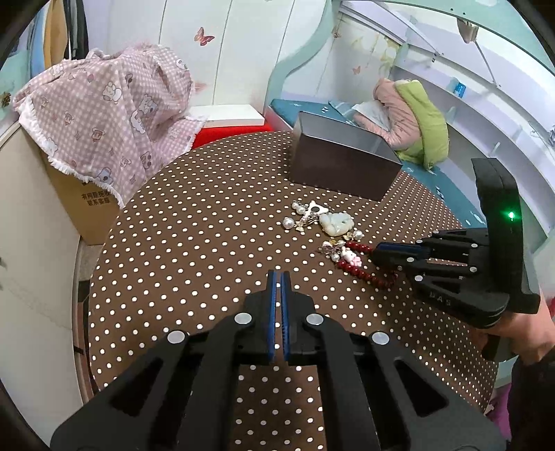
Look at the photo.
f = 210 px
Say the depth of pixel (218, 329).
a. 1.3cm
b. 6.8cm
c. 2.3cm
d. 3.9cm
b
